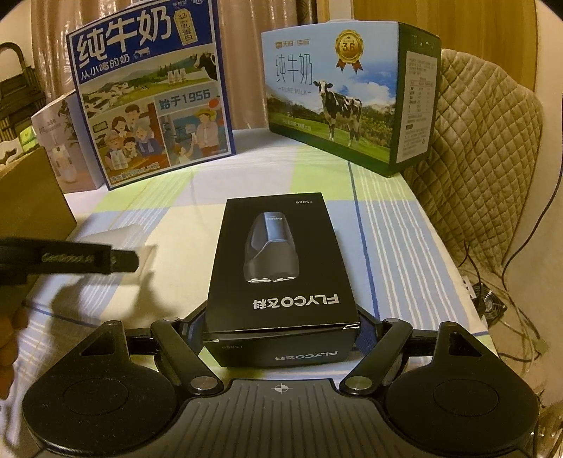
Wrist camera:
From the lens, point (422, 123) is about 30.0 centimeters away.
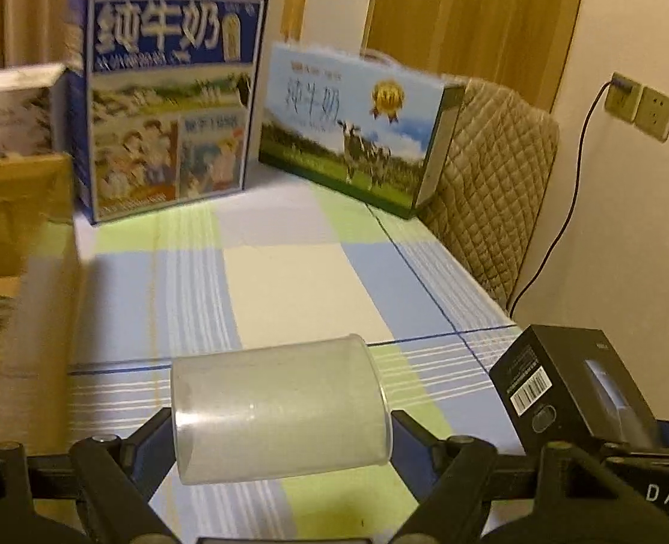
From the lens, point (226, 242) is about 51.0 centimeters away.
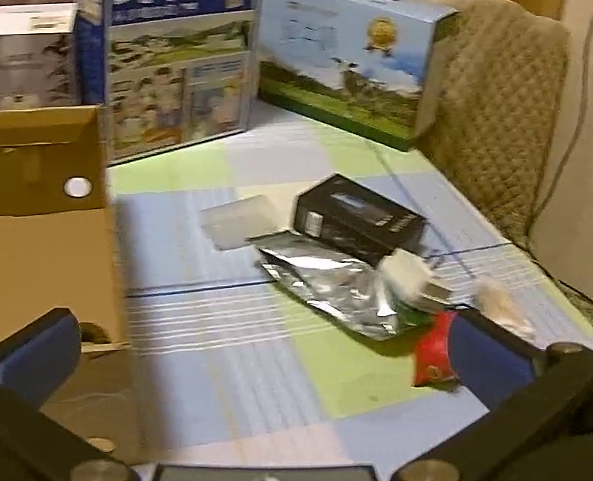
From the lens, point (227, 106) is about 76.2 centimeters away.
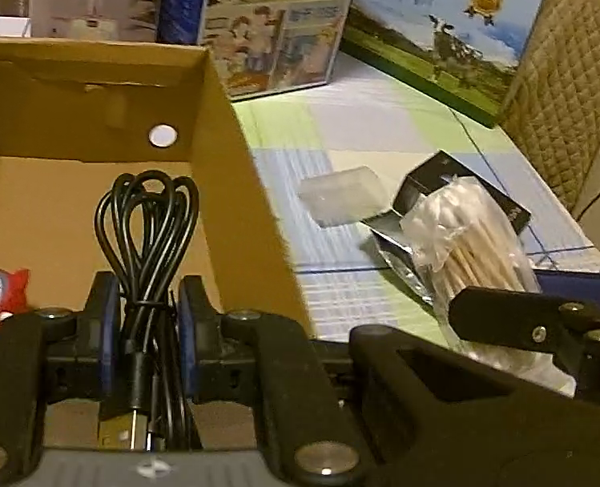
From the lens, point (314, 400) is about 8.0 centimeters away.
